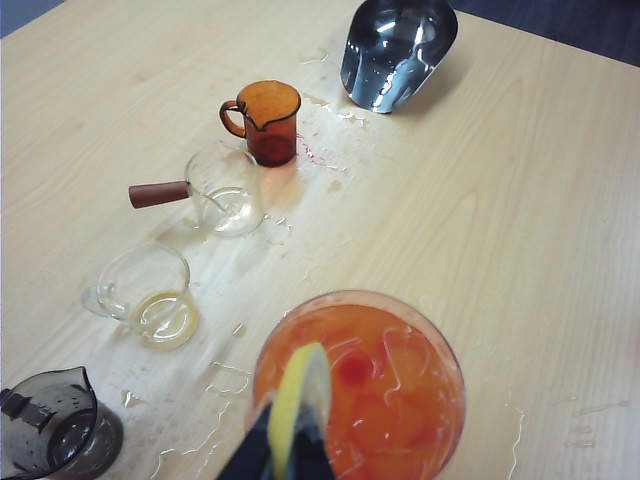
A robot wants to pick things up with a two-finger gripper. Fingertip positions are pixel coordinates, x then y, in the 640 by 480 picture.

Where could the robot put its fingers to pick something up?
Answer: [[228, 126], [311, 122]]

